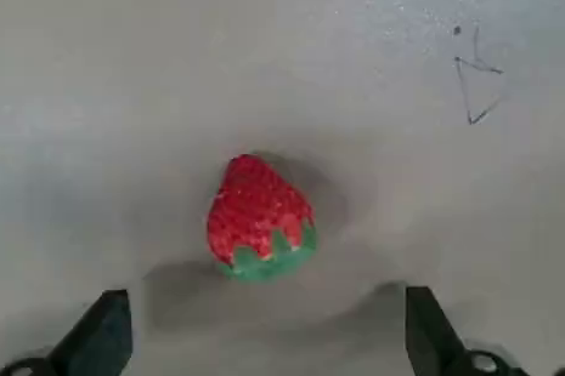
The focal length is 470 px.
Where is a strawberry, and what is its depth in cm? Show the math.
Position in the image: (260, 217)
Edge pixels: (219, 264), (291, 184)
Span in the image = √((291 - 219)² + (264 - 184)²) = 108 px
Actual span ≈ 3.2 cm
Depth = focal length × actual span / span in the image = 470 × 3.2 / 108 = 13.9 cm
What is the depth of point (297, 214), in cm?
13.5
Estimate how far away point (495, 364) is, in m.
0.093
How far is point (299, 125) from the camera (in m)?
0.150
